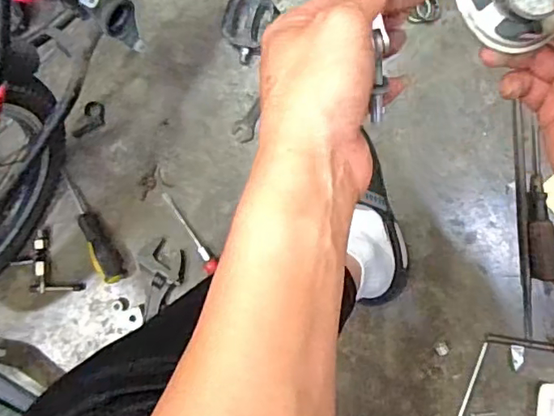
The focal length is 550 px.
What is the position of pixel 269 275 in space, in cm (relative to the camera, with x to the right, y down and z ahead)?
(-0.2, 2.8, 23.5)

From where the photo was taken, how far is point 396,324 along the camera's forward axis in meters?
0.721

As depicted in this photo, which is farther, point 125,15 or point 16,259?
point 16,259

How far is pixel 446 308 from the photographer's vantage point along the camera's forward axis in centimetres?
71.1

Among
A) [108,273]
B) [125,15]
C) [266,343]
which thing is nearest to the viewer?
[266,343]

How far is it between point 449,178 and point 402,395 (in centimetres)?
29.2

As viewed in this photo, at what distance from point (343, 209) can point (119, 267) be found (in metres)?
0.583

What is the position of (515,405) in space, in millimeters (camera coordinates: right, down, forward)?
(310, 253, 694)

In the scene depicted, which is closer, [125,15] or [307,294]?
[307,294]

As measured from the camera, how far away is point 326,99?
0.243 metres

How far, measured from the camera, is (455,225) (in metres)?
0.702

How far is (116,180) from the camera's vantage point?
789 mm

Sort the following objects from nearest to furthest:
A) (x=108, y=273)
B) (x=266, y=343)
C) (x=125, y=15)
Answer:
(x=266, y=343)
(x=125, y=15)
(x=108, y=273)

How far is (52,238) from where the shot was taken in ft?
2.669

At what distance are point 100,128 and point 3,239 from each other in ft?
0.637

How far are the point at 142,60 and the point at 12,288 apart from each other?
37.1 cm

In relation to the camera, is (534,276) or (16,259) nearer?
(534,276)

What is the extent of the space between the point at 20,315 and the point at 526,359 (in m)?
0.690

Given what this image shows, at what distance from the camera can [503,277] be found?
0.697 meters

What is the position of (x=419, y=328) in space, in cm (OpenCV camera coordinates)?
(19.1, 15.7, 71.8)

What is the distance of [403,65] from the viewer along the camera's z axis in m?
0.720

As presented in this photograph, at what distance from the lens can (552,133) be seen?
0.330 meters

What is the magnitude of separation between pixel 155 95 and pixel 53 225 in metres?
0.238
